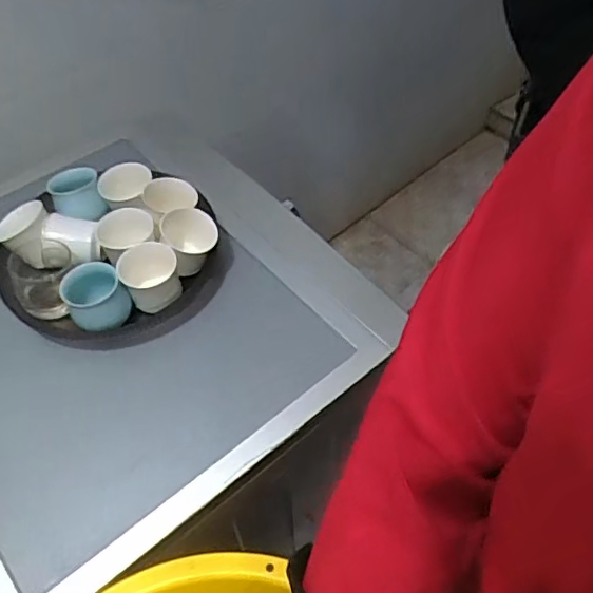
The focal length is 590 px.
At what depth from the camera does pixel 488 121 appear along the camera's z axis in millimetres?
2347

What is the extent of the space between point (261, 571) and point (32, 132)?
0.89m

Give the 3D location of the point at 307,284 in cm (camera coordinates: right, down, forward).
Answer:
(1.4, -1.5, 74.2)

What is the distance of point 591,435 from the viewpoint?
0.21m

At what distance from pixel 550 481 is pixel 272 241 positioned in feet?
1.90

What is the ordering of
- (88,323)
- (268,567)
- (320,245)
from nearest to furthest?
(268,567) → (88,323) → (320,245)

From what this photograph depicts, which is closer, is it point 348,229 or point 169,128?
point 169,128

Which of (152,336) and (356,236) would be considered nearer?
(152,336)

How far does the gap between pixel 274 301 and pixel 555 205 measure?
0.54 m

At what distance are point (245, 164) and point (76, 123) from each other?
48.3 centimetres

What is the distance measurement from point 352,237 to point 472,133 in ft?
2.23

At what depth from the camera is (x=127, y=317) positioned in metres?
0.72

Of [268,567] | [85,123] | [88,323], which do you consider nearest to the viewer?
[268,567]

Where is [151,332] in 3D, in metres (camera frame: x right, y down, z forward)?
(-0.177, 0.044, 0.719)

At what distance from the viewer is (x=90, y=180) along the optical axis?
0.80 meters

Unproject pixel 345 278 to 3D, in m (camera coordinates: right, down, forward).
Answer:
(0.062, -0.023, 0.746)

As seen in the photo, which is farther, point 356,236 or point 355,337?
point 356,236

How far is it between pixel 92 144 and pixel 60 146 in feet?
0.19

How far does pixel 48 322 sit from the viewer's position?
723 mm

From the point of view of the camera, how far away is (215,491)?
599 mm

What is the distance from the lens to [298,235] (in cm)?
79.2

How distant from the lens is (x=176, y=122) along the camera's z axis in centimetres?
116.3

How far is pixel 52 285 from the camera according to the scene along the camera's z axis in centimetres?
72.5
